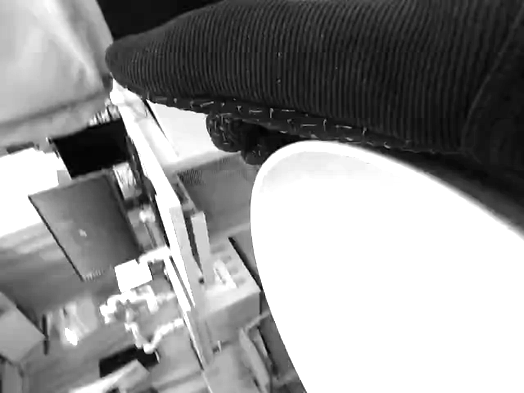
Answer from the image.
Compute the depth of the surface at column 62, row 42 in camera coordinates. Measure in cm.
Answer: 55.8
